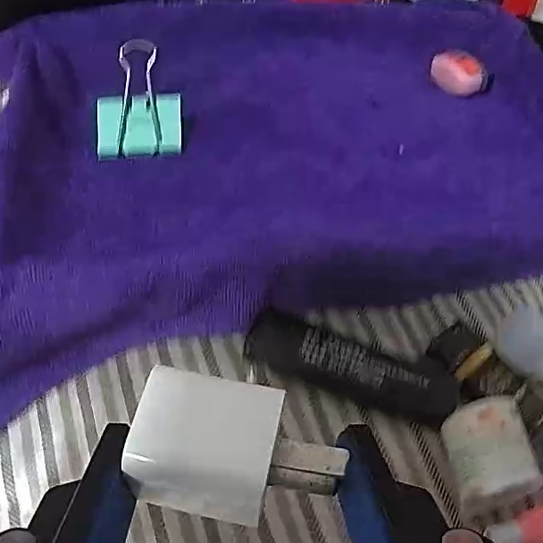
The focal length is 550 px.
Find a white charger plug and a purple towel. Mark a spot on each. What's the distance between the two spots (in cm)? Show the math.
White charger plug: pixel (202, 454), depth ≈ 10.1 cm
Purple towel: pixel (298, 178), depth ≈ 25.4 cm
Offset across the image ≈ 9.4 cm
Depth offset = 25.4 − 10.1 = 15.3 cm
Straight-line distance = √(offset across the image² + depth offset²) = √(9.4² + 15.3²) = 18.0 cm
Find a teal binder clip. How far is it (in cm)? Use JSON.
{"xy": [141, 120], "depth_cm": 25.2}
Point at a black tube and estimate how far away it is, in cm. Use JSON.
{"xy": [349, 362], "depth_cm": 19.0}
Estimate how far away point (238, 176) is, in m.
0.252
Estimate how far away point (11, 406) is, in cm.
17.6
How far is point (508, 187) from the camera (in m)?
0.264
